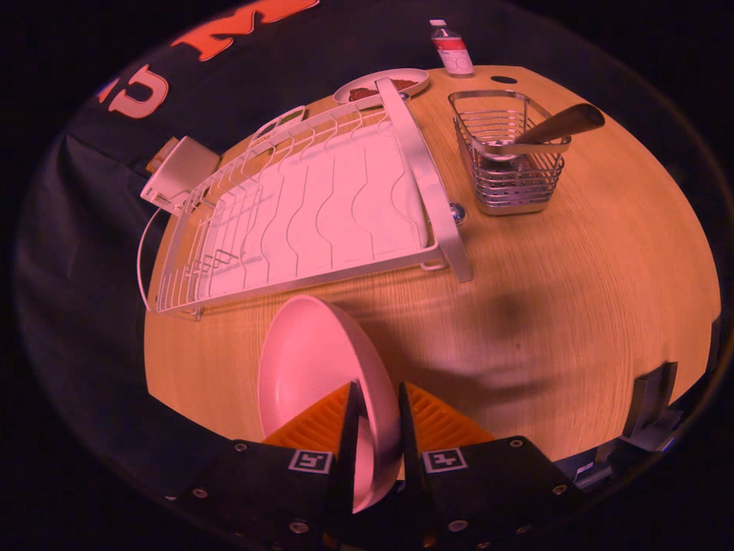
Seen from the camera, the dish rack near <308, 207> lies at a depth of 29.1 cm.
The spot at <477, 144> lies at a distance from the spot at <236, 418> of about 40.4 cm.
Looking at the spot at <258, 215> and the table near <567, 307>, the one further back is the spot at <258, 215>.
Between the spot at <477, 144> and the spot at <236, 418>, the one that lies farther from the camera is the spot at <236, 418>.
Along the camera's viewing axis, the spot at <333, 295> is 23.4 cm out.
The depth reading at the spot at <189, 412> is 28.8 cm.
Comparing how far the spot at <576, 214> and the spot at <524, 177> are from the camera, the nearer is the spot at <524, 177>.
